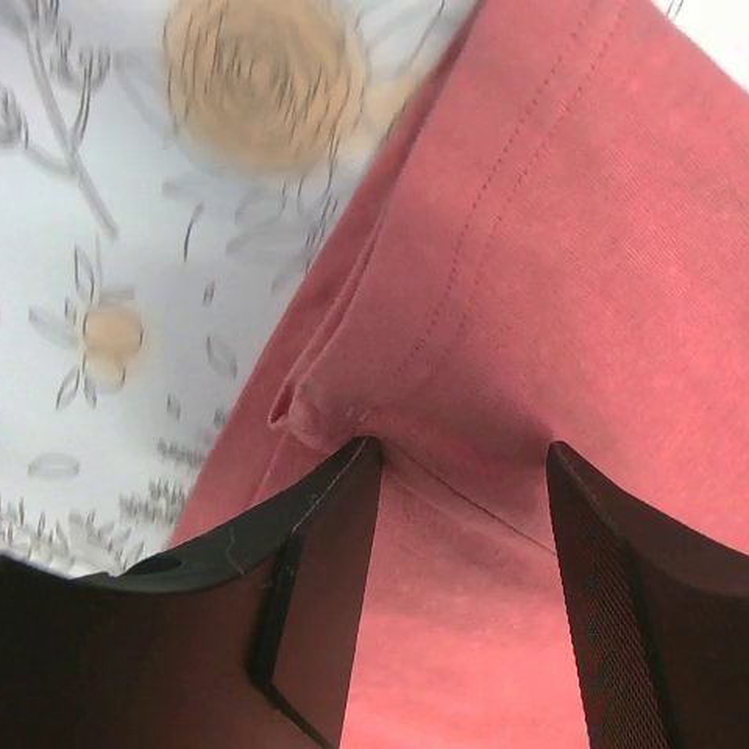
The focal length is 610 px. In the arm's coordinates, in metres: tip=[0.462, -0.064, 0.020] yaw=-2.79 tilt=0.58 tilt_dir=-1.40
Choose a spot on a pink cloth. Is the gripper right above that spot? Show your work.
Pink cloth: at (589, 253)
Going straight down, the gripper lands at: (457, 454)
Offset right in the image ≈ 0.028 m
Offset up in the image ≈ 0.048 m
Image right, in the arm's axes = (cos(yaw), sin(yaw)) = (cos(-2.79), sin(-2.79)) = (-0.939, -0.344)
Image up, in the arm's axes = (-sin(yaw), cos(yaw)) = (0.344, -0.939)
Move = offset right × image right + offset up × image up = 0.028 × (-0.939, -0.344) + 0.048 × (0.344, -0.939) = (-0.010, -0.055) m
Target = tip + move = (0.462, -0.064) + (-0.010, -0.055) = (0.452, -0.119) m
Distance to move = √((-0.010)² + (-0.055)²) = 0.056 m
Lined up (within 0.02 m)? 0.056 ≥ 0.02, so no
